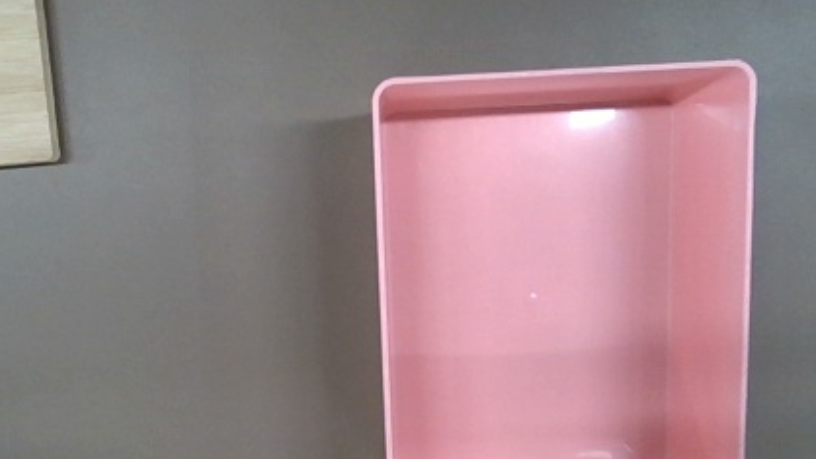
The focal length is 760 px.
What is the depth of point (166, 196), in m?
0.593
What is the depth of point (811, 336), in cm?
59.0
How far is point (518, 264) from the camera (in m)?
0.592
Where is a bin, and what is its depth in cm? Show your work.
Position in the image: (711, 301)
Endpoints: (381, 315), (748, 301)
Span in pixels = sqrt((748 - 381)^2 + (315 - 301)^2) = 367 px
Physical span ≈ 25.9 cm
Distance from the camera = focal length * physical span / span in pixels = 760 * 25.9 / 367 = 53.6 cm
